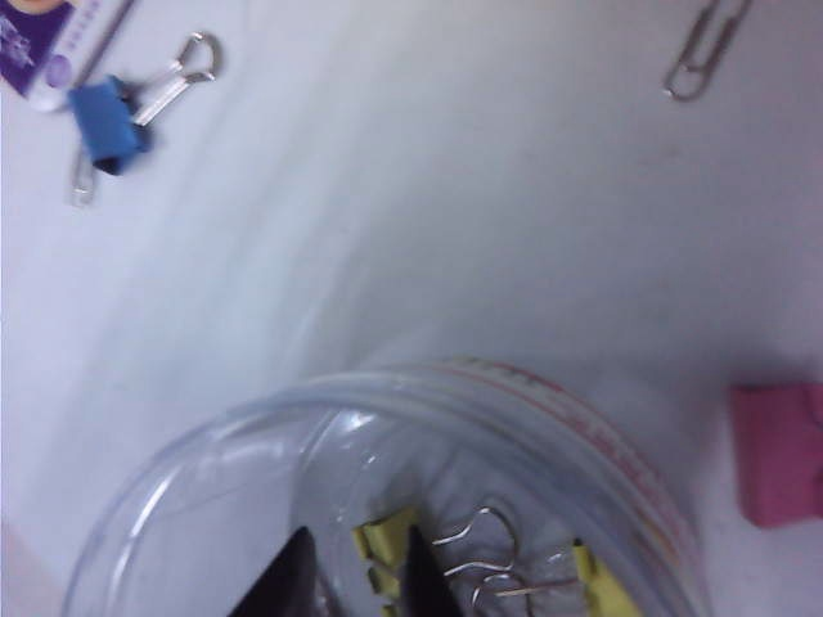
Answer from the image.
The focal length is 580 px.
> If you covered the half of the photo that doesn't show the pink clip near 776,420, which half would stay visible, right or left?
right
> If the image were flipped top-to-bottom, would the pink clip near 776,420 lie to the left or right of the yellow clip near 607,598?
right
